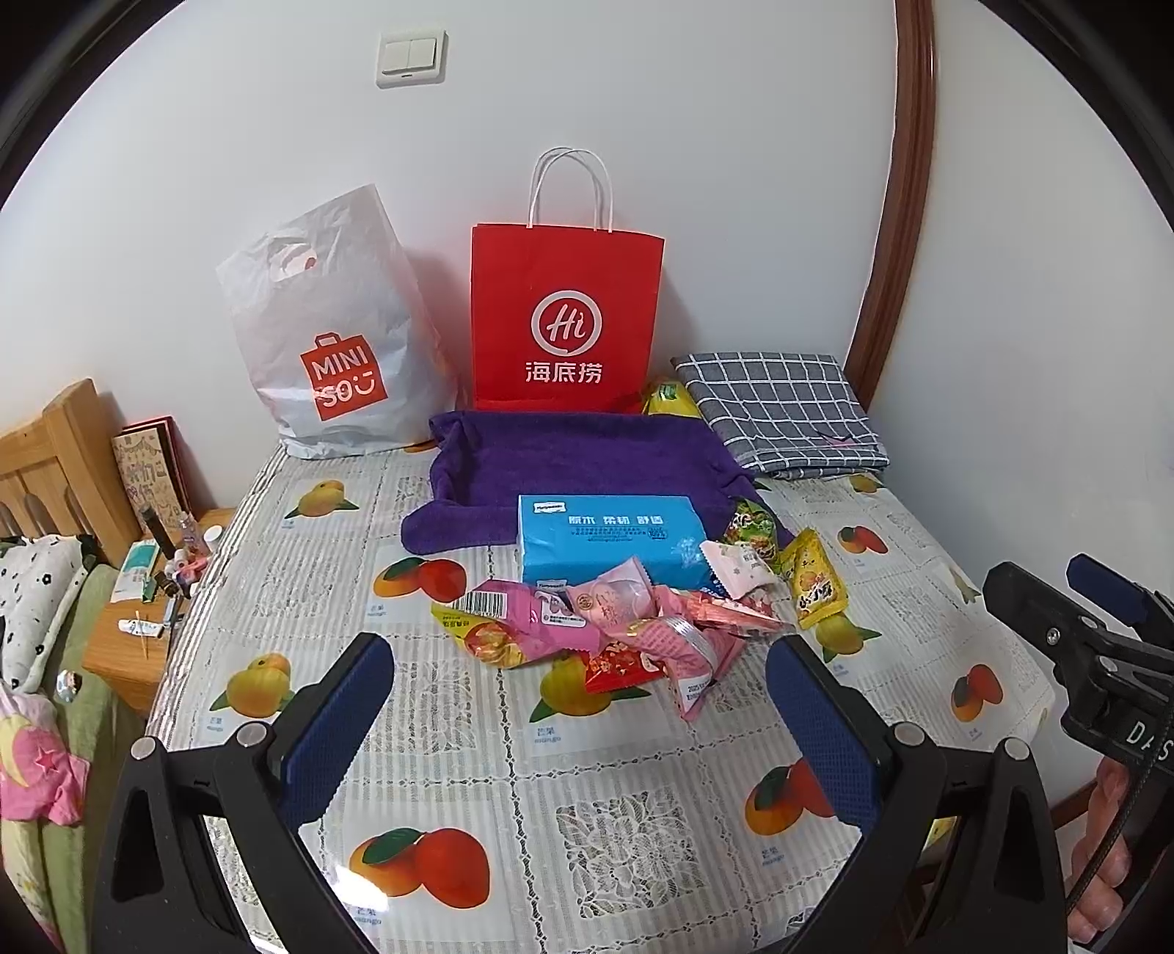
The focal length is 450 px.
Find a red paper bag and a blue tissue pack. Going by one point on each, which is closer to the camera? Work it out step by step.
Red paper bag: pixel (564, 303), depth ≈ 48.9 cm
Blue tissue pack: pixel (569, 538), depth ≈ 34.6 cm
Compare the depths: 34.6 < 48.9
Closer to the camera: blue tissue pack
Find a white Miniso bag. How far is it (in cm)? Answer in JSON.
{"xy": [336, 336], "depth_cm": 41.7}
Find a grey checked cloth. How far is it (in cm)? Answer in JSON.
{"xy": [789, 415], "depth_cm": 63.1}
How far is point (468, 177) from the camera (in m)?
0.451
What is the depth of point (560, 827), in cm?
22.0
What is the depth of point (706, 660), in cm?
27.4
